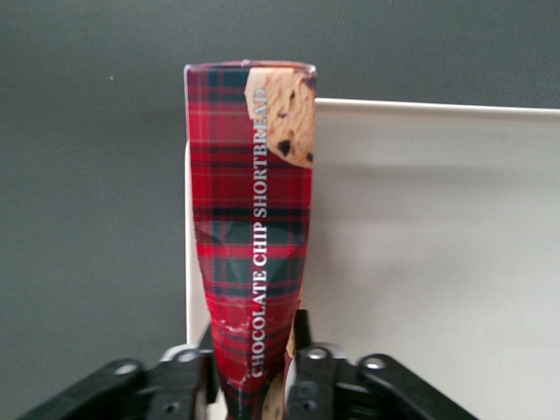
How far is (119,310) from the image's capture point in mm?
201

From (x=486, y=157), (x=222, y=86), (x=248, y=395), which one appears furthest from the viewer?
(x=486, y=157)

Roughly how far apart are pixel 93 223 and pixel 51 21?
0.355 ft

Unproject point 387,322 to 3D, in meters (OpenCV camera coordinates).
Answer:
(0.063, 0.065, 0.203)

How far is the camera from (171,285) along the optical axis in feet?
0.653

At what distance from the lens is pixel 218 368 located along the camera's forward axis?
118 mm

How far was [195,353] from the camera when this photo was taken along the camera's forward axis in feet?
0.382

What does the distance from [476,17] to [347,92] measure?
7.7 centimetres

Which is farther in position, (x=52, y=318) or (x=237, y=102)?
(x=52, y=318)

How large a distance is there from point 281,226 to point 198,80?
0.046m

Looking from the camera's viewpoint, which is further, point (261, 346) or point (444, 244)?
point (444, 244)

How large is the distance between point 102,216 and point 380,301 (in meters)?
0.168

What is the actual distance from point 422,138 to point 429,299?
0.308 feet

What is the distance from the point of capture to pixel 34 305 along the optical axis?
0.201 metres

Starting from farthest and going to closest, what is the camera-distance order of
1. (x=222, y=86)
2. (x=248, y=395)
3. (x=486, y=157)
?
(x=486, y=157)
(x=248, y=395)
(x=222, y=86)

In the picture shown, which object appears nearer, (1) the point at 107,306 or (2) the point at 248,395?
(2) the point at 248,395

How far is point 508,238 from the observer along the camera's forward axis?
196 millimetres

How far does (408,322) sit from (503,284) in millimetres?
61

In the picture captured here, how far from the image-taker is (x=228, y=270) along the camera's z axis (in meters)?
0.102

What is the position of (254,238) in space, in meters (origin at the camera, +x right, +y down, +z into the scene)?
(-0.008, 0.007, 0.100)

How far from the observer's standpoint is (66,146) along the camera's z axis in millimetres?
187

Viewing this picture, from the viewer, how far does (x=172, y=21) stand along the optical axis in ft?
0.587

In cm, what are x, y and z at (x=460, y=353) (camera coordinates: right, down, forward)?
(10.9, 8.5, 20.6)
